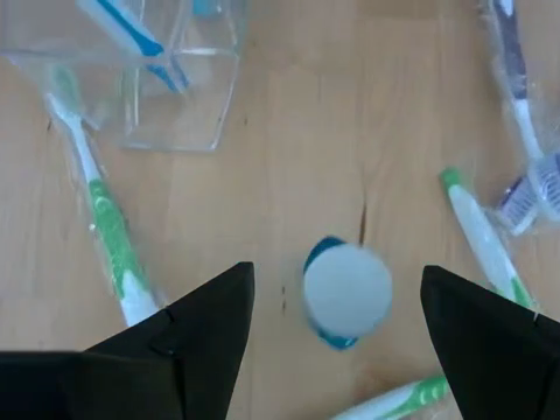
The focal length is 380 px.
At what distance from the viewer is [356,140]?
0.197 m

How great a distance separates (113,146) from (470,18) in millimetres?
211

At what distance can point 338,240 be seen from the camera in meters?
0.176

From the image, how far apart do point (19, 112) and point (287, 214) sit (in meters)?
0.151

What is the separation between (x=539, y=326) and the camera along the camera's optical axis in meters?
0.066

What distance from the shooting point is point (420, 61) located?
206mm

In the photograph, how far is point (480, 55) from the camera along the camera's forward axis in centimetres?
20.6

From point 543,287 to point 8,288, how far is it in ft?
0.846

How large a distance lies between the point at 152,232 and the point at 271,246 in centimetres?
5.9

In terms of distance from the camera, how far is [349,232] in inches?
7.32

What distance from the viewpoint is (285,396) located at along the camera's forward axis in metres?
0.170

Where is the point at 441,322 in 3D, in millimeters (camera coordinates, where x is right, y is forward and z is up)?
(40, 91, -28)

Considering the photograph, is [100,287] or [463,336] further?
[100,287]

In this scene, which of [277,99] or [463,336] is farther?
[277,99]

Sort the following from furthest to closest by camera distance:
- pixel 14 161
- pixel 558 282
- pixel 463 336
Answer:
pixel 14 161
pixel 558 282
pixel 463 336

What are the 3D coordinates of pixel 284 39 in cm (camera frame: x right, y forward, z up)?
(0.3, 21.1, 9.5)

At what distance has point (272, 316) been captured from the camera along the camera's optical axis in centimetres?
17.8

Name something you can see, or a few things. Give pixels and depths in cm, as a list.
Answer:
- white cap (347, 291): 9.2 cm
